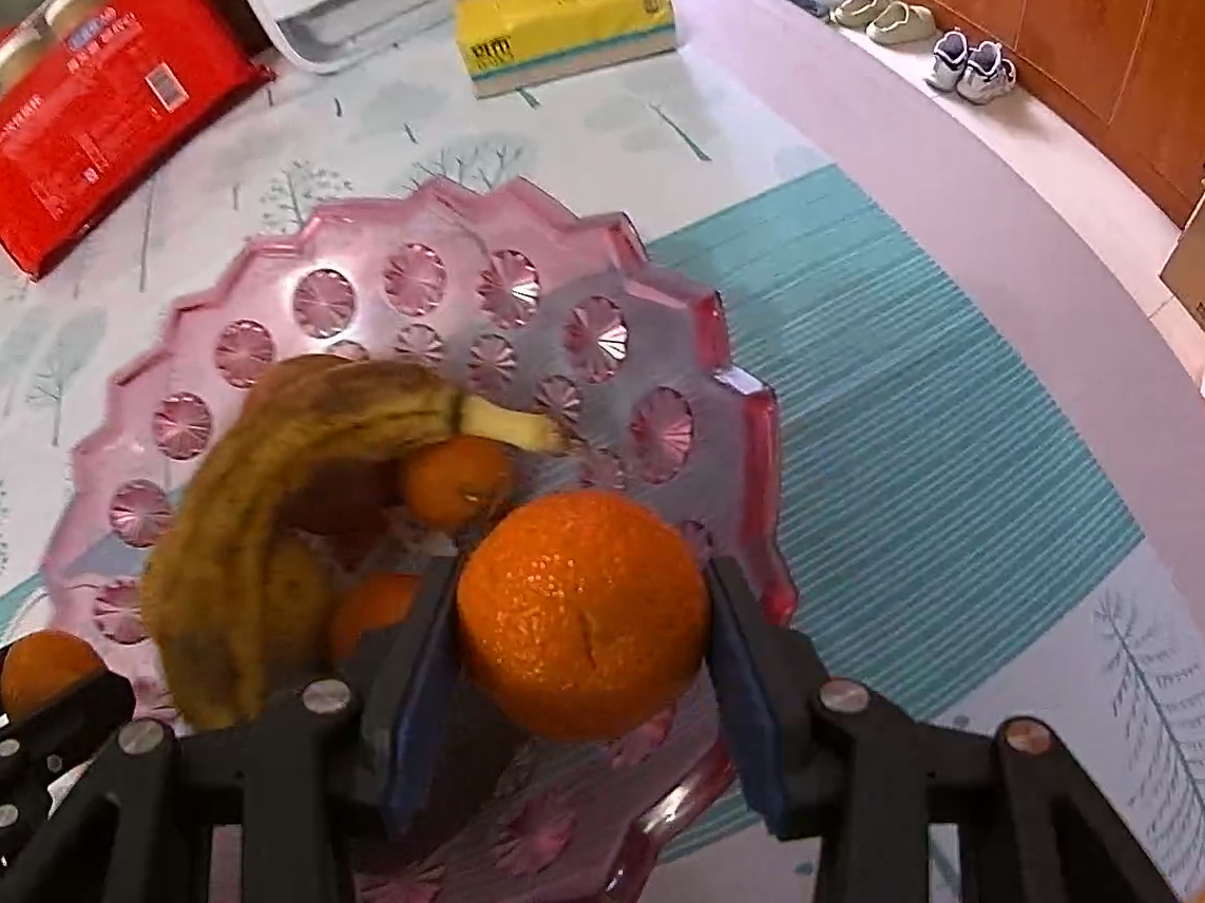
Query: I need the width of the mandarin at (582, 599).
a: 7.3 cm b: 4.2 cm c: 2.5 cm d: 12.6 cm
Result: b
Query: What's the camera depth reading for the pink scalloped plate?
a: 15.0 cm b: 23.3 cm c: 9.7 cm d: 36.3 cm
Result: b
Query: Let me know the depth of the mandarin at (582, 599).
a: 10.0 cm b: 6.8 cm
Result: a
